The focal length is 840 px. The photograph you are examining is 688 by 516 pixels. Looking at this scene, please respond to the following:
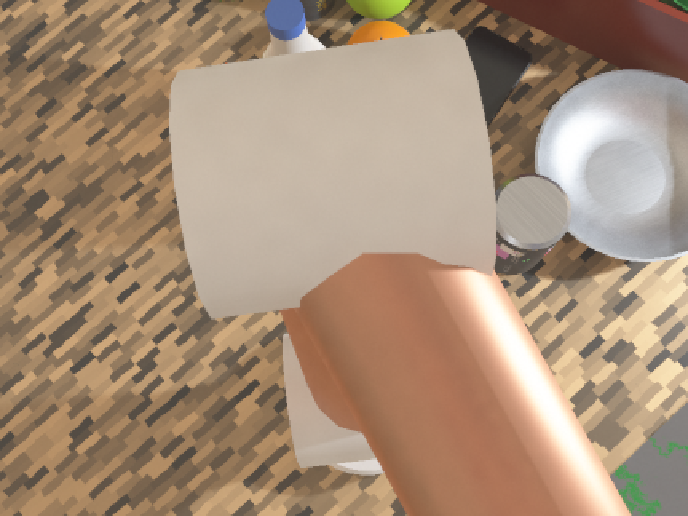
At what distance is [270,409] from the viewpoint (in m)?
0.802

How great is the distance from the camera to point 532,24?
86.9 cm

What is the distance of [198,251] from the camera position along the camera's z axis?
0.305 meters

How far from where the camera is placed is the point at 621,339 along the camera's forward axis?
80.6 centimetres

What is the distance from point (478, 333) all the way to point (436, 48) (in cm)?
10.8

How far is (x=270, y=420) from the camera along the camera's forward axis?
0.800 metres

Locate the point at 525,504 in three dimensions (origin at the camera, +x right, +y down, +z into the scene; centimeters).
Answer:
(6.6, 9.0, 31.7)

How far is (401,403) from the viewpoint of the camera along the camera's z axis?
0.319 metres

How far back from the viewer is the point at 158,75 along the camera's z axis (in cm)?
87.6

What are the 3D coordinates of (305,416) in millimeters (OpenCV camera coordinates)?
(-28, 115, 617)

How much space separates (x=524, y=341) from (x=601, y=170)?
54.6cm

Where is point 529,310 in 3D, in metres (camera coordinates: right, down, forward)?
(0.175, 0.050, 0.814)

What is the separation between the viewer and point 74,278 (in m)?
0.834

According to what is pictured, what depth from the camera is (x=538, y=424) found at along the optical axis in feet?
1.057
